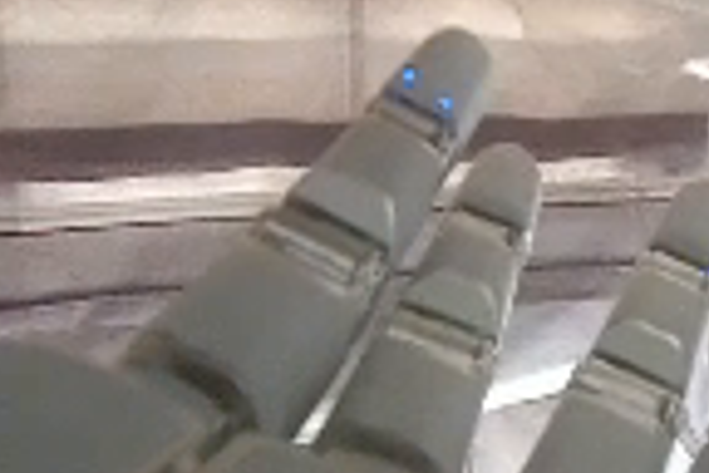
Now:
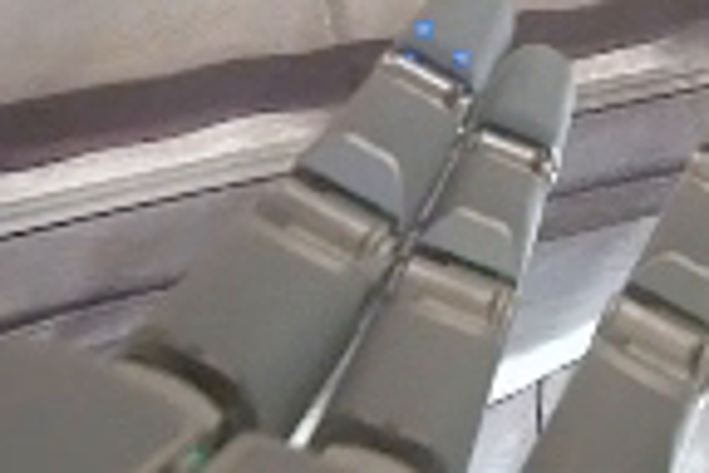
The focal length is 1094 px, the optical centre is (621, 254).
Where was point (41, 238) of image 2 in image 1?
[92, 235]
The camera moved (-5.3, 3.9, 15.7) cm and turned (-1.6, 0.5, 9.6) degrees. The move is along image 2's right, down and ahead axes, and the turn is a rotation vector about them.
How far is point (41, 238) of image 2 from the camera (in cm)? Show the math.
Match in image 1: (92, 235)
Lens distortion: small
Without the rotation = (92, 235) rotated by (1.6, -0.5, -9.6) degrees = (82, 294)
Shift in y = 294 − 238 = 56 px
Pixels from centre = 294 − 254 = 40 px
Depth = (focal length × move down − pixels from centre × move ahead) / shift = (1094 × 3.9 − 40 × 15.7) / 56 = (4266.6 − 628) / 56 = 3638.6 / 56 = 65.0 cm
